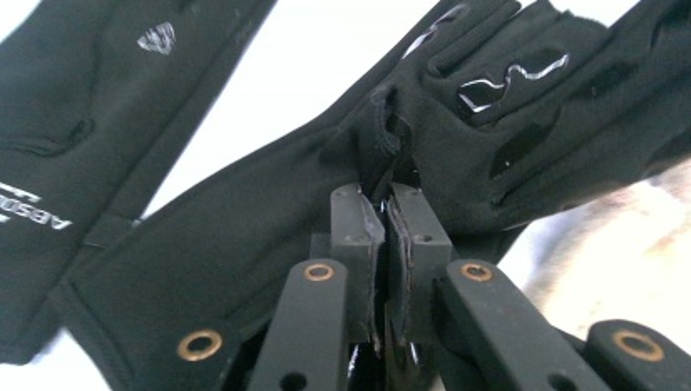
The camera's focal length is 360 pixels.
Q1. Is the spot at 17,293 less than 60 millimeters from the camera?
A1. no

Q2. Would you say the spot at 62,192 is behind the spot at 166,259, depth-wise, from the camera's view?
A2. yes

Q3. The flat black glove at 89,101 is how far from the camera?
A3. approx. 135 millimeters

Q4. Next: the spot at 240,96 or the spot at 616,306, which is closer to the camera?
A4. the spot at 616,306

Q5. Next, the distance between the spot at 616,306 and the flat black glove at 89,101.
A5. approx. 192 millimeters

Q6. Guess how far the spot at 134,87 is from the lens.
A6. approx. 136 millimeters

